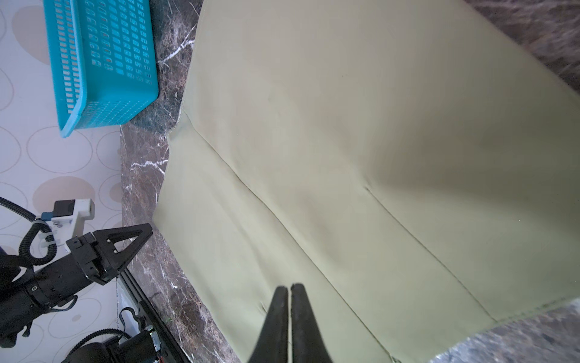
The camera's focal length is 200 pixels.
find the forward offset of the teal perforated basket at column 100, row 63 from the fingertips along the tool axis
10.1 inches.
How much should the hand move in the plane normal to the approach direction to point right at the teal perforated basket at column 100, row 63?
Left 10.1 inches, up 3.8 inches.
